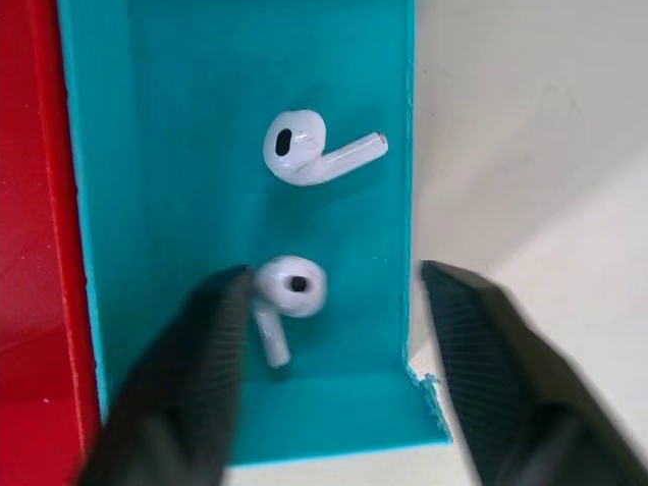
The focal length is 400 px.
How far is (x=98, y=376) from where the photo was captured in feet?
0.267

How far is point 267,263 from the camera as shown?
124mm

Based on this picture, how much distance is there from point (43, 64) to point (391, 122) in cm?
9.1

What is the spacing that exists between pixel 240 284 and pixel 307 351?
5.3 centimetres

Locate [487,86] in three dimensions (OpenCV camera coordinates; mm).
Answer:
(54, -52, 132)

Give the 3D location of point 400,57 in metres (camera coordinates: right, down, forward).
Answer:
(0.024, -0.057, 0.122)

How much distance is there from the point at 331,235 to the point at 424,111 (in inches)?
1.97

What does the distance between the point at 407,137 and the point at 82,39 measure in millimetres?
90

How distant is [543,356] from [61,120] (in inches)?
3.91

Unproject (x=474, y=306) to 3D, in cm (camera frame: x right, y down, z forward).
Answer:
(2.8, 1.2, 7.5)

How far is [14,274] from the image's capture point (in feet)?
0.412

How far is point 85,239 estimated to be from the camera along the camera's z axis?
0.077m

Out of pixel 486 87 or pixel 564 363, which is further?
pixel 486 87

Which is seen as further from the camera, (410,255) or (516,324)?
(410,255)

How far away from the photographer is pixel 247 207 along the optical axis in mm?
121

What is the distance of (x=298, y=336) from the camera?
13.2 centimetres

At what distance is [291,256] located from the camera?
12.6 centimetres

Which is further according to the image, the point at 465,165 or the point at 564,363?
the point at 465,165

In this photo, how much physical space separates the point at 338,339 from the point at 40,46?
110 millimetres

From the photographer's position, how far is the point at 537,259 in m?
0.150

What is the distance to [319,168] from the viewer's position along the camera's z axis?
0.115 m
